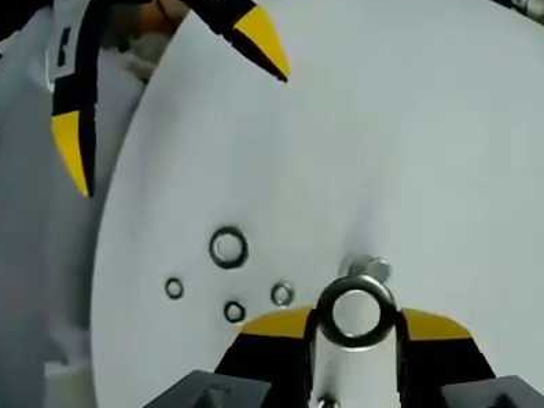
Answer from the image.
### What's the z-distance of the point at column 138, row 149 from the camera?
approx. 10.7 inches

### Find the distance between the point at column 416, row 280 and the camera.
approx. 8.4 inches

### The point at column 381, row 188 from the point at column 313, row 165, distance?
approx. 2.4 inches

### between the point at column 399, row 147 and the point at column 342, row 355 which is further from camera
the point at column 399, row 147

